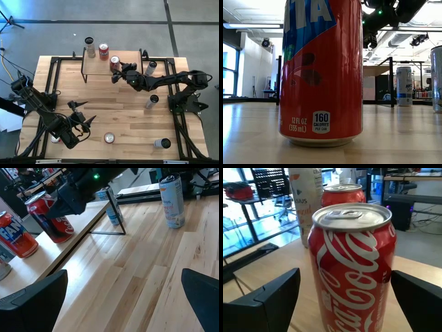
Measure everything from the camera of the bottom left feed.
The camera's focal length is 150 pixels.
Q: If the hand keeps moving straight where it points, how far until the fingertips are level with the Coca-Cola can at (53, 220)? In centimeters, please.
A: Estimated 25.7cm.
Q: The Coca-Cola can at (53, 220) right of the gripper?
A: Nope
